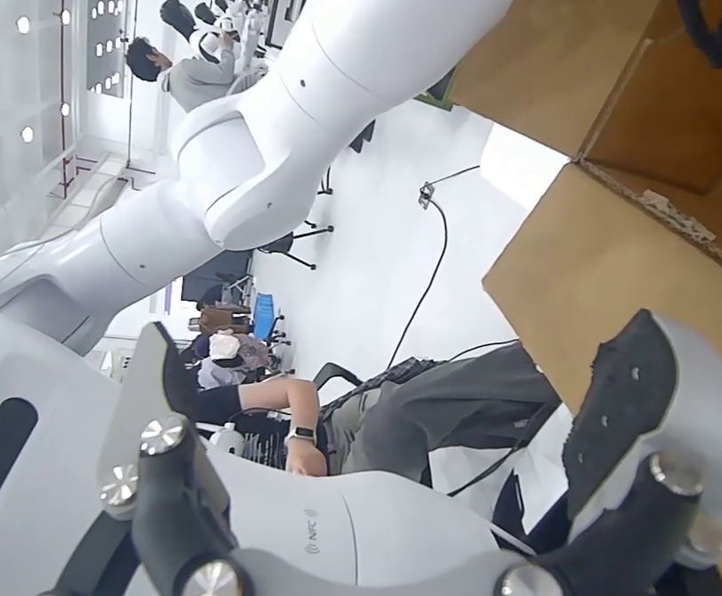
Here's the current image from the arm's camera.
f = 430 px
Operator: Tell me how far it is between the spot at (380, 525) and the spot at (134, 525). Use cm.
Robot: 36.2 cm
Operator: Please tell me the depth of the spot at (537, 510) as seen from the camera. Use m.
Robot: 0.775 m
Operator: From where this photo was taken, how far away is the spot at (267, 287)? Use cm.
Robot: 484.4 cm
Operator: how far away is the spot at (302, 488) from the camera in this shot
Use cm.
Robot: 39.8 cm
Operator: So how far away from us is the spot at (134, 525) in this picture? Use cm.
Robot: 7.3 cm
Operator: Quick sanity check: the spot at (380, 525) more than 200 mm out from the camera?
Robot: yes
